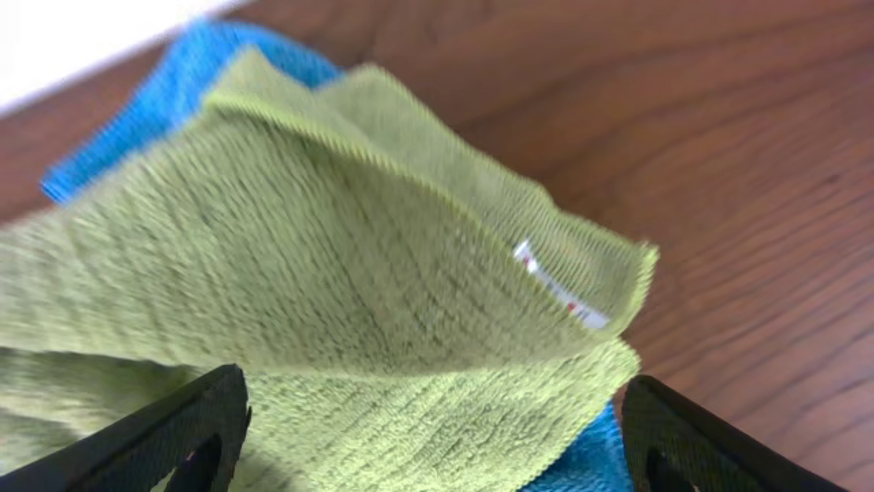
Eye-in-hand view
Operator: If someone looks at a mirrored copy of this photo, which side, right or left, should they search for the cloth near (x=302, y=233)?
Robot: right
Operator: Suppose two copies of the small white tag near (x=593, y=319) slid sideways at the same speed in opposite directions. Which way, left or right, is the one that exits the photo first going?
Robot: right
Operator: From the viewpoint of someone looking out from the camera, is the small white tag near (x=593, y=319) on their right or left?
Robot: right
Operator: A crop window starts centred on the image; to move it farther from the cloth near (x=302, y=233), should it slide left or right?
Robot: right
